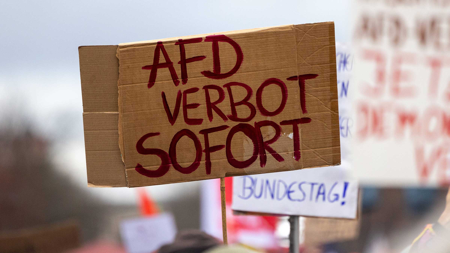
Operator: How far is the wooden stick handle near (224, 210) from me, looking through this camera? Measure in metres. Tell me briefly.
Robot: Roughly 1.55 metres.
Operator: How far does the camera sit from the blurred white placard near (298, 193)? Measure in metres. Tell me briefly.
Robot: 1.97 metres or so.
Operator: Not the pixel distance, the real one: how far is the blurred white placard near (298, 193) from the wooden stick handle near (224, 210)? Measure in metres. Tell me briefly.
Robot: Roughly 0.48 metres.
